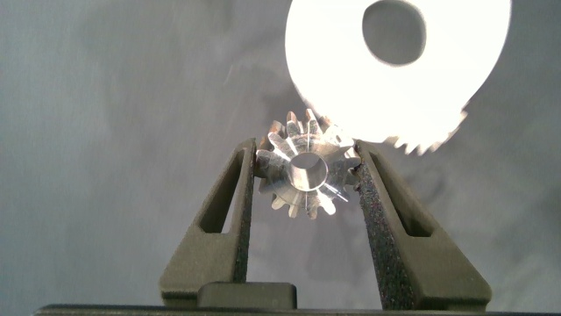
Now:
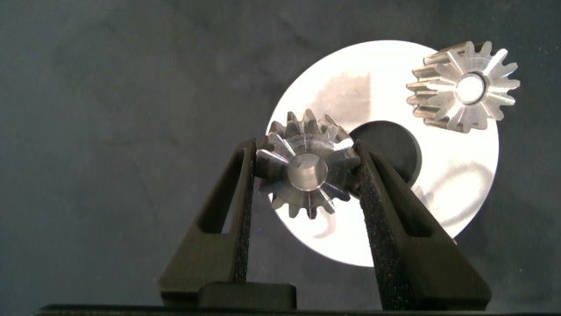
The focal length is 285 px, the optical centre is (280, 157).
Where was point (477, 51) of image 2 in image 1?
out of view
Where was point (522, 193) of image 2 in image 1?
[508, 87]
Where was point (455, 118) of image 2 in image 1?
out of view
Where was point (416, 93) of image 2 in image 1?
out of view
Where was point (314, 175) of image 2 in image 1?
moved
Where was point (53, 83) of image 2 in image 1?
out of view
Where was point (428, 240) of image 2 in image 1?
on the gripper
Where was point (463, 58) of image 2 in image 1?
out of view
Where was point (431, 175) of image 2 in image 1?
[433, 59]
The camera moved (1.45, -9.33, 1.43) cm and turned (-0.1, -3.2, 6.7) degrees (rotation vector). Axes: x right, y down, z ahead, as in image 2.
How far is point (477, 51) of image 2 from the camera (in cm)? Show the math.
Match in image 1: out of view, so can't triangulate
Depth ≈ 13.3 cm
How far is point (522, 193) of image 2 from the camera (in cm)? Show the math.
Match in image 1: (508, 87)
Lens distortion: small
Corrected for the turn = (508, 87) rotated by (0.1, 3.2, -6.7) degrees = (525, 55)
Disparity in y = 55 - 193 = -138 px
Pixels from centre = 55 - 157 = -102 px
Depth = (focal length · move down - pixels from centre · move ahead) / disparity = (285 · (-9.33) - (-102) · 1.43) / (-138) = (-2659.05 - (-145.86)) / (-138) = -2513.19 / (-138) = 18.2 cm
